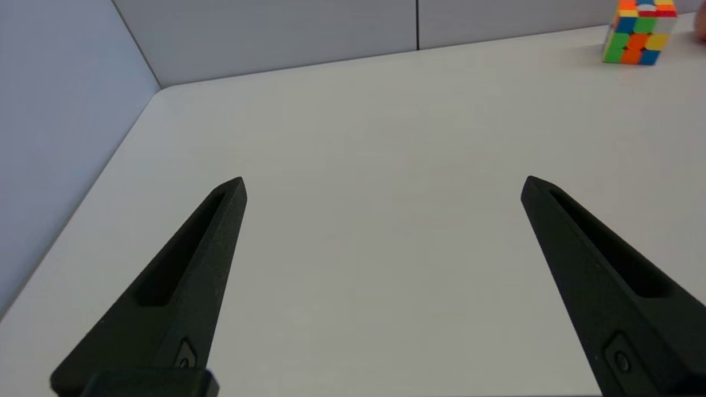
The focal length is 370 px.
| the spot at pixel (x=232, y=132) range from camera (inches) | 18.3 |
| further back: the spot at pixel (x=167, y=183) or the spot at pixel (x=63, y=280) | spot at pixel (x=167, y=183) |
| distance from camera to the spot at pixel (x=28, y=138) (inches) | 14.2 |
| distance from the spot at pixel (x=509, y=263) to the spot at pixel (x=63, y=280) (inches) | 15.3 |
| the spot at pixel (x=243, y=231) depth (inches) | 13.6 |
